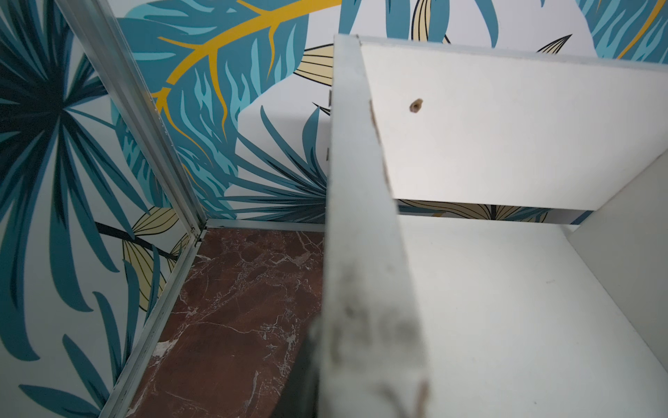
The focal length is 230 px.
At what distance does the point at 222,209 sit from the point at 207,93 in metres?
0.232

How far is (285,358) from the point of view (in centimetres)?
33.7

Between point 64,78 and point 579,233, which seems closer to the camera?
point 579,233

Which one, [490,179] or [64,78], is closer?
[490,179]

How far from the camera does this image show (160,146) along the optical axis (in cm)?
37.4

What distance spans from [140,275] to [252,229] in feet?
0.627

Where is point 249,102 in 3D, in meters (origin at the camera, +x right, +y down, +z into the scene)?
(-0.125, -0.148, 0.350)

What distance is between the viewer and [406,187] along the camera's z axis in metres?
0.150

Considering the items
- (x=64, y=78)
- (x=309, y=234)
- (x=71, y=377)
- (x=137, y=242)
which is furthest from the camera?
(x=309, y=234)

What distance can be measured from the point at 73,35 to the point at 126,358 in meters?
0.414

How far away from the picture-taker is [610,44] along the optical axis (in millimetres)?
306

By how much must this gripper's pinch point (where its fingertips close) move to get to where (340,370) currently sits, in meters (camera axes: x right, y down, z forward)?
(0.001, -0.032, -0.067)

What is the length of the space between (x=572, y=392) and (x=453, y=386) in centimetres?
6.2

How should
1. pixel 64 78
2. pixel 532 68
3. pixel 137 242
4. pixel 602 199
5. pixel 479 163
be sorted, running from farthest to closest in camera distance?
pixel 137 242 > pixel 64 78 > pixel 602 199 > pixel 479 163 > pixel 532 68

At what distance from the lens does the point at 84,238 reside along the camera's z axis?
289mm

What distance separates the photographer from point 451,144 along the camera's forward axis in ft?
0.428

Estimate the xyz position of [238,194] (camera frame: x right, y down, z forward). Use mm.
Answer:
(-192, -25, 472)

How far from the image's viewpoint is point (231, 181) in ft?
1.479

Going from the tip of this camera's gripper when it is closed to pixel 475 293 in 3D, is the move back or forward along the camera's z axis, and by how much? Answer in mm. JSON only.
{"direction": "forward", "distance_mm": 55}

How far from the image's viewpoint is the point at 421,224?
7.30 inches

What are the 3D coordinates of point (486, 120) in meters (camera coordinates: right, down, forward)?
(0.080, -0.043, 0.121)

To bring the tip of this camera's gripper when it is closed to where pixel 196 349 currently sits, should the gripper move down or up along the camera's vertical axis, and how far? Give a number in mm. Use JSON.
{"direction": "down", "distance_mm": 141}

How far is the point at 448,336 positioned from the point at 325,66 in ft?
1.055

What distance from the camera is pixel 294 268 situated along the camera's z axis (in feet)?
1.419

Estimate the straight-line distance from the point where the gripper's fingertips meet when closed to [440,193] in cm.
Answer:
10.9

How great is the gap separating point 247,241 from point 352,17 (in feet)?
1.260

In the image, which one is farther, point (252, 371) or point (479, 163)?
point (252, 371)
